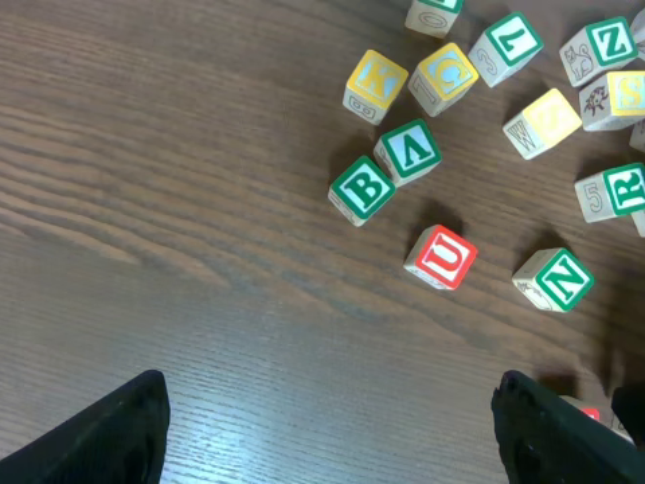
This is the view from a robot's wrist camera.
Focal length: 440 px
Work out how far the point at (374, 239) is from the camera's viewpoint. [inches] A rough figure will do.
It's 12 inches away.
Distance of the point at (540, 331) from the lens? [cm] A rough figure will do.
Close to 29 centimetres.
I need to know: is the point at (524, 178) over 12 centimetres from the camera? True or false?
true
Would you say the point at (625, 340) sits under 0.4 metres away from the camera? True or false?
true
